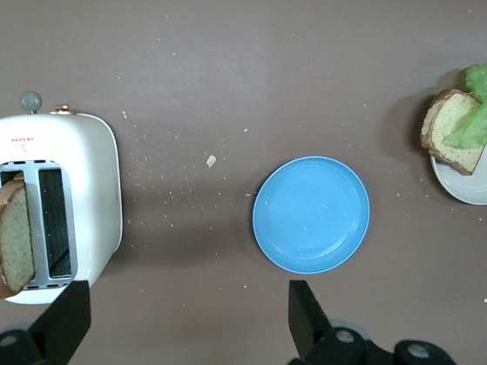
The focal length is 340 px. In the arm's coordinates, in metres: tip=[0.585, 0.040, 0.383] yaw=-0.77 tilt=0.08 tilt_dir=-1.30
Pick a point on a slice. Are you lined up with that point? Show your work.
Slice: pixel (3, 232)
Going straight down, the gripper lands at: (190, 168)
Offset right in the image ≈ -0.180 m
Offset up in the image ≈ -0.024 m
Image right, in the arm's axes = (cos(yaw), sin(yaw)) = (cos(-0.77), sin(-0.77)) = (0.718, -0.696)
Image up, in the arm's axes = (-sin(yaw), cos(yaw)) = (0.696, 0.718)
Move = offset right × image right + offset up × image up = -0.180 × (0.718, -0.696) + (-0.024) × (0.696, 0.718) = (-0.146, 0.108) m
Target = tip + move = (0.585, 0.040) + (-0.146, 0.108) = (0.439, 0.148) m
Length of the move = √((-0.146)² + 0.108²) = 0.182 m
Lined up (within 0.02 m)? 0.182 ≥ 0.02, so no
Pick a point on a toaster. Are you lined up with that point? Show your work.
Toaster: pixel (63, 149)
Going straight down, the gripper lands at: (190, 168)
Offset right in the image ≈ -0.139 m
Offset up in the image ≈ 0.049 m
Image right, in the arm's axes = (cos(yaw), sin(yaw)) = (cos(-0.77), sin(-0.77)) = (0.718, -0.696)
Image up, in the arm's axes = (-sin(yaw), cos(yaw)) = (0.696, 0.718)
Move = offset right × image right + offset up × image up = -0.139 × (0.718, -0.696) + 0.049 × (0.696, 0.718) = (-0.066, 0.132) m
Target = tip + move = (0.585, 0.040) + (-0.066, 0.132) = (0.519, 0.172) m
Length of the move = √((-0.066)² + 0.132²) = 0.148 m
Lined up (within 0.02 m)? 0.148 ≥ 0.02, so no
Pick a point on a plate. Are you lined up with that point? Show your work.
Plate: pixel (310, 219)
Going straight down, the gripper lands at: (190, 168)
Offset right in the image ≈ 0.201 m
Offset up in the image ≈ -0.092 m
Image right, in the arm's axes = (cos(yaw), sin(yaw)) = (cos(-0.77), sin(-0.77)) = (0.718, -0.696)
Image up, in the arm's axes = (-sin(yaw), cos(yaw)) = (0.696, 0.718)
Move = offset right × image right + offset up × image up = 0.201 × (0.718, -0.696) + (-0.092) × (0.696, 0.718) = (0.080, -0.206) m
Target = tip + move = (0.585, 0.040) + (0.080, -0.206) = (0.665, -0.166) m
Length of the move = √(0.080² + (-0.206)²) = 0.221 m
Lined up (within 0.02 m)? 0.221 ≥ 0.02, so no
